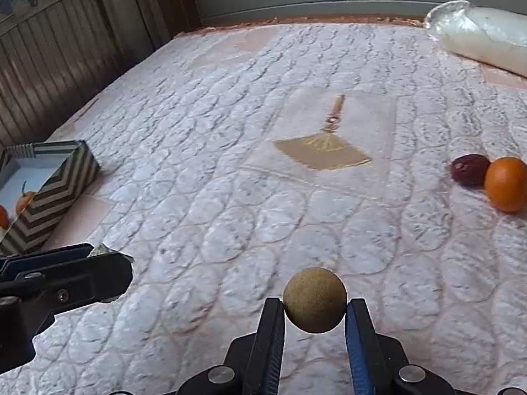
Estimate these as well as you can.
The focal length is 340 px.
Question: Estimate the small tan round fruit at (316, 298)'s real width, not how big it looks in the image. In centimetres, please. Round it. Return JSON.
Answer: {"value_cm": 2}

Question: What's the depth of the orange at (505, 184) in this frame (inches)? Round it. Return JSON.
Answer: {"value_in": 6}

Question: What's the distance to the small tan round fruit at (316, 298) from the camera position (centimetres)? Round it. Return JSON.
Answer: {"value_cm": 12}

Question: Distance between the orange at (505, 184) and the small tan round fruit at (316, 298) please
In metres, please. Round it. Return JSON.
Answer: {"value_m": 0.13}

